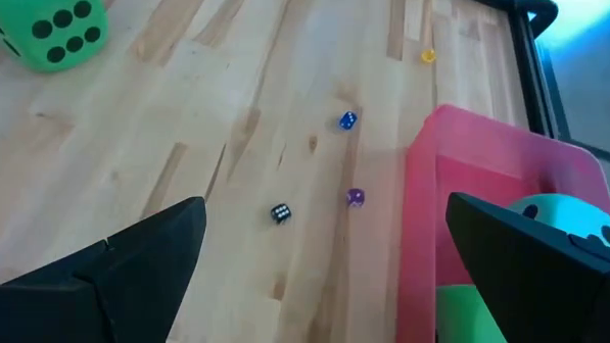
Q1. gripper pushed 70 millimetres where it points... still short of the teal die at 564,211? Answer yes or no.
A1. Yes

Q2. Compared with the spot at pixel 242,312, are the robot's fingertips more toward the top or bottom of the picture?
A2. Top

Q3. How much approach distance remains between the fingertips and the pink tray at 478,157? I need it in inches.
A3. Around 9.9 inches

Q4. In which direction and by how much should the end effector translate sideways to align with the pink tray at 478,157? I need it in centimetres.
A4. Right 18.6 centimetres

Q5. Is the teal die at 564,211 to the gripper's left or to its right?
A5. Right

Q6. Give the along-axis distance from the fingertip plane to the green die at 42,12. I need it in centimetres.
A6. Around 19.3 centimetres

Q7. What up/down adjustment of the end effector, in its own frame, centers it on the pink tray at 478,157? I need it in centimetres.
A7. Down 7.3 centimetres

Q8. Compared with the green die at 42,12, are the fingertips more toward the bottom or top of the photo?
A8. Bottom

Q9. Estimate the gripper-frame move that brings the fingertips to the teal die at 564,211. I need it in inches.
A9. Right 8.1 inches, down 3.2 inches, forward 5.7 inches

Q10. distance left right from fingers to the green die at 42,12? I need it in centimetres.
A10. Left 21.9 centimetres

